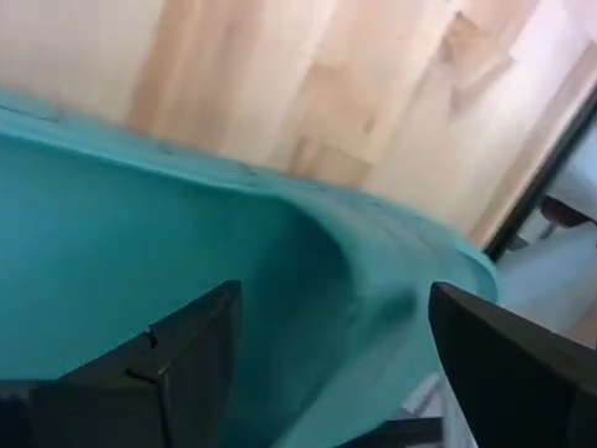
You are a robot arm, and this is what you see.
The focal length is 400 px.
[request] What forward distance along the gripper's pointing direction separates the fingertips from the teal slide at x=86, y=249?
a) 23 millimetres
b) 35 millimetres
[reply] a
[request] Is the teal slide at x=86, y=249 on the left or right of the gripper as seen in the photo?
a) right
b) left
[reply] b
